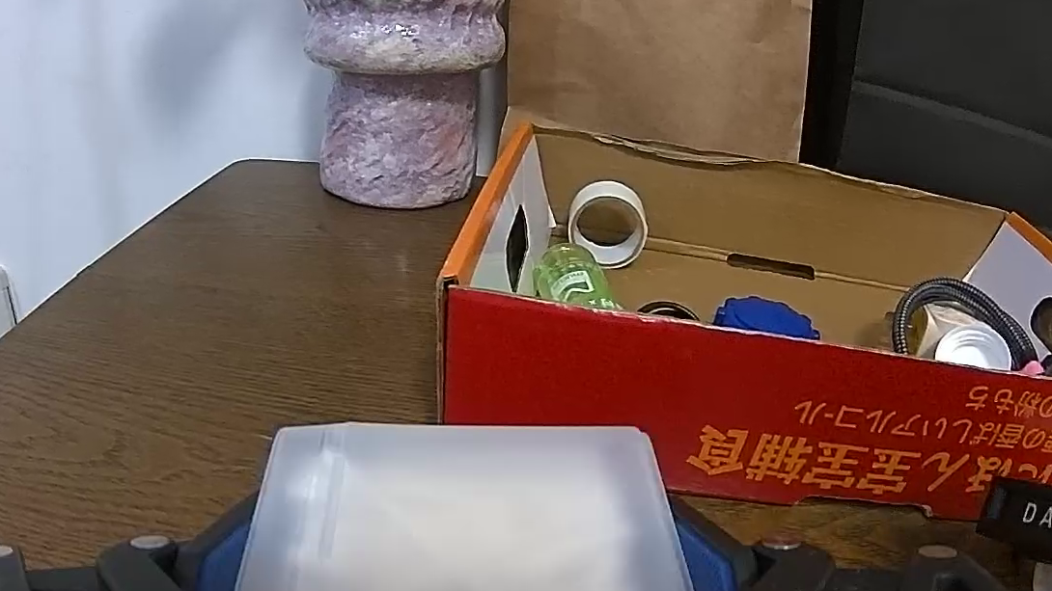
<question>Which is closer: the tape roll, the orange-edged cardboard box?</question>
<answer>The orange-edged cardboard box</answer>
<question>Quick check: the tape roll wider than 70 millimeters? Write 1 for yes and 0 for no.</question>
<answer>0</answer>
